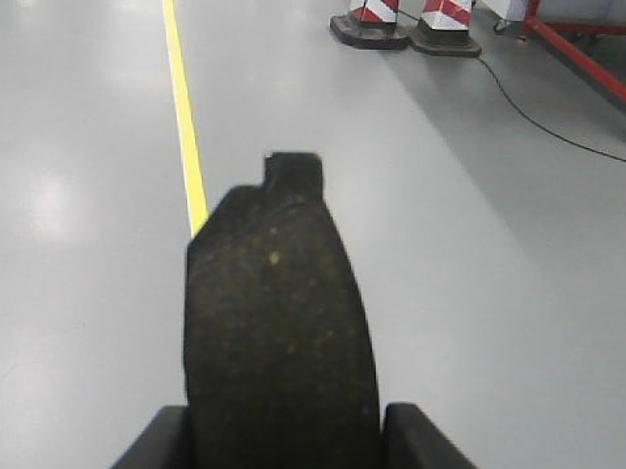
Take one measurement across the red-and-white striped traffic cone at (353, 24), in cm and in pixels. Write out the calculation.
Actual size ≈ 33.5 cm
Edges: (330, 24), (396, 24)
Size in the image = 396 − 330 = 66 px
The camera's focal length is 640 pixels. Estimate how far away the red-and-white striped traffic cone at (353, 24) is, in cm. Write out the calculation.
Distance = focal length × actual size ÷ size in the image = 640 × 33.5 ÷ 66 = 324.8 cm
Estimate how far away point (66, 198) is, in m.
1.959
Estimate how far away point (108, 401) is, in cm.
140.3
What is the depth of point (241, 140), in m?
2.361
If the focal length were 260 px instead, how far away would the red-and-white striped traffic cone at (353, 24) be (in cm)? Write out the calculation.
Distance = focal length × actual size ÷ size in the image = 260 × 33.5 ÷ 66 = 132.0 cm
